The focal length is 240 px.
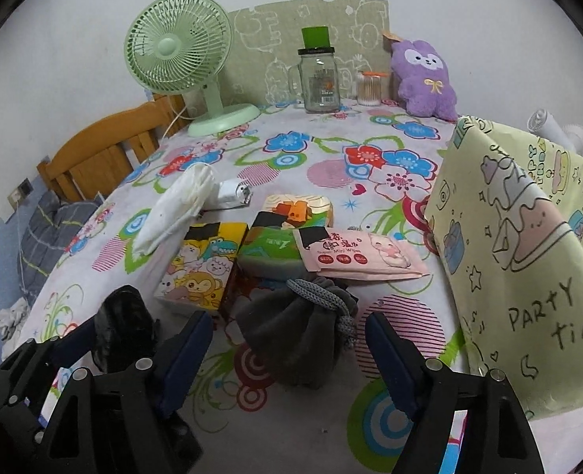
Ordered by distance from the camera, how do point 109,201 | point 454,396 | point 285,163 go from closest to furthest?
1. point 454,396
2. point 285,163
3. point 109,201

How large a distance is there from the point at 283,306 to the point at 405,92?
1.624 ft

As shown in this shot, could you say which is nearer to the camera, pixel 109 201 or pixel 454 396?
pixel 454 396

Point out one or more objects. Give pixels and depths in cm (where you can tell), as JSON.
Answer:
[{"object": "yellow patterned storage box", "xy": [519, 257]}, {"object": "pink wipes pack", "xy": [357, 252], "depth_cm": 13.9}, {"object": "green tissue pack", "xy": [278, 237], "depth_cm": 16.8}, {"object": "yellow tissue pack", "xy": [201, 264], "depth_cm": 15.2}, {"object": "grey drawstring pouch", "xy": [302, 331], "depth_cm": 10.5}]

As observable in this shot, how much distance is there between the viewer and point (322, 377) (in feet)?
0.331

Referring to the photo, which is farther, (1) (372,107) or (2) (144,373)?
(1) (372,107)

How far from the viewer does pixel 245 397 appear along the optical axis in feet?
0.361

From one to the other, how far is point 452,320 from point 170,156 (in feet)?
1.566

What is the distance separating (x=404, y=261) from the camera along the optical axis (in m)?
0.147

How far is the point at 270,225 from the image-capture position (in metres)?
0.177

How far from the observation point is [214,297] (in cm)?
13.5

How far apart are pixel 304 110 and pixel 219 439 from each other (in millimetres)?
545

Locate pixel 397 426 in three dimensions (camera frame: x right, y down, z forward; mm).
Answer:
(55, 94, 86)

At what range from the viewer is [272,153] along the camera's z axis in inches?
12.57

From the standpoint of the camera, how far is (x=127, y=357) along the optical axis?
9.7 cm

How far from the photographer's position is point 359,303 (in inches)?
5.66

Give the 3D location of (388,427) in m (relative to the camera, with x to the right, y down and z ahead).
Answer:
(0.050, 0.094, 0.087)

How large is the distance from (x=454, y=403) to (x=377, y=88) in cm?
55.7
